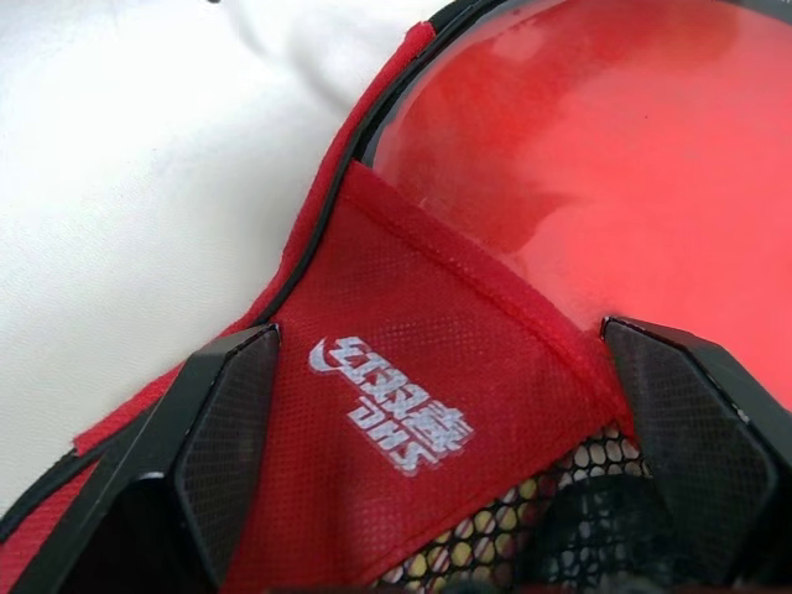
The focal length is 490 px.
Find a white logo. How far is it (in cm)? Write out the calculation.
Location: (413, 427)
Opposite edges: (334, 345), (445, 456)
Size in pixels = √((445 − 334)² + (456 − 345)²) = 157 px
Physical size ≈ 3.0 cm
Depth = focal length × physical size ÷ size in pixels = 490 × 3.0 ÷ 157 = 9.4 cm
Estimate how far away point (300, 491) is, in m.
0.086
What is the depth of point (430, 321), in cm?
10.0
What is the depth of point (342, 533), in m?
0.082
